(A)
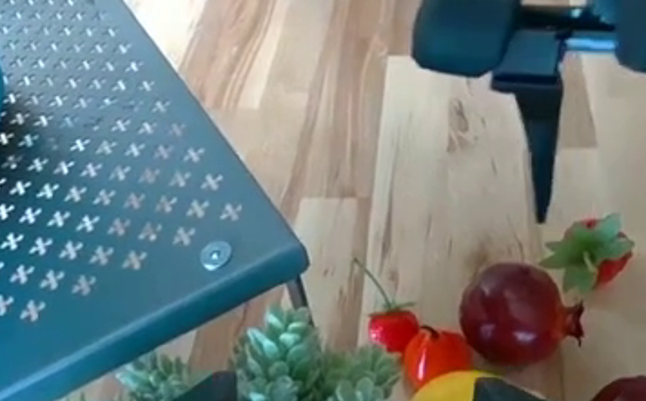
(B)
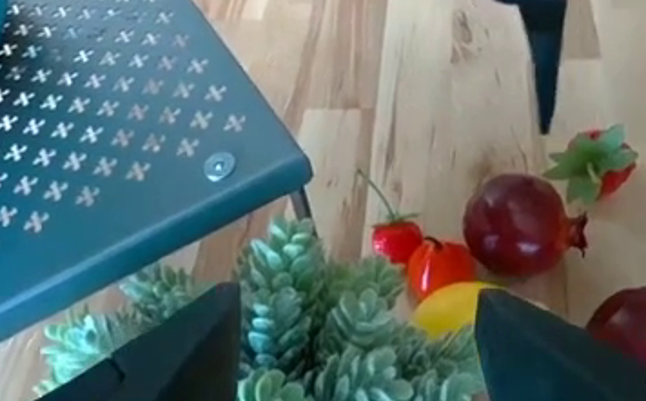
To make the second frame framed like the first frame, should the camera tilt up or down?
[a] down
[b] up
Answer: b
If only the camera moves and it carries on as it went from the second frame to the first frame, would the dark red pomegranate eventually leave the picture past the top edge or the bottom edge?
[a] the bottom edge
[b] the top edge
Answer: a
